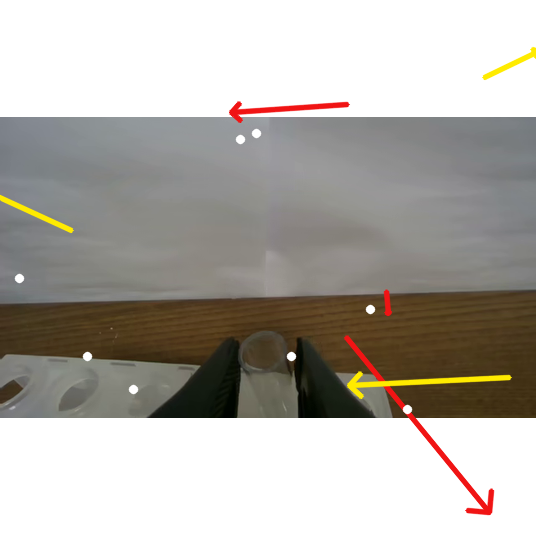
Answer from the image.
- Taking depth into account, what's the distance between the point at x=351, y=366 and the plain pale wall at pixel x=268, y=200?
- 155 millimeters
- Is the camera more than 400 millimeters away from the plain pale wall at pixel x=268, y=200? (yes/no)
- no
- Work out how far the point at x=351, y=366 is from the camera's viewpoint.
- 230 millimeters
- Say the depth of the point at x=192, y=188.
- 220 millimeters
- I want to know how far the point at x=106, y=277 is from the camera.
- 274 millimeters
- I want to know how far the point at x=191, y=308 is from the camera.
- 281 millimeters
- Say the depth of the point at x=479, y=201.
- 236 millimeters
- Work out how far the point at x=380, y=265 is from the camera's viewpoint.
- 274 millimeters
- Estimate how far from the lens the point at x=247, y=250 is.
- 257 millimeters
